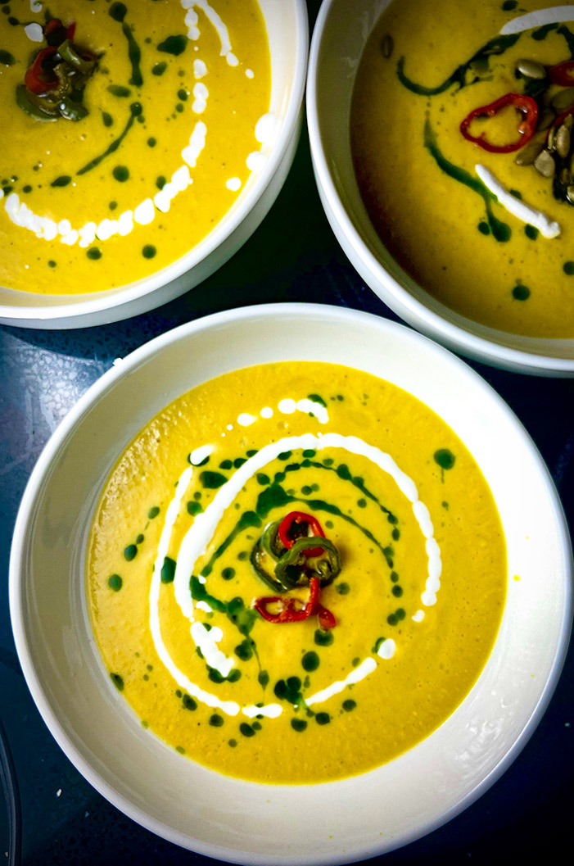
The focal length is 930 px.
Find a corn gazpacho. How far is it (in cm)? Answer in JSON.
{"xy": [295, 573], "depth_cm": 31.4}
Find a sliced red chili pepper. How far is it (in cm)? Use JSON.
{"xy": [296, 609], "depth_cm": 31.6}
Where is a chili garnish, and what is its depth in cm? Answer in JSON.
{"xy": [296, 568], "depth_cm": 31.5}
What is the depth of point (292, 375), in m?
0.325
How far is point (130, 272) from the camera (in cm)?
32.4
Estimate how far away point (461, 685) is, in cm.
32.1
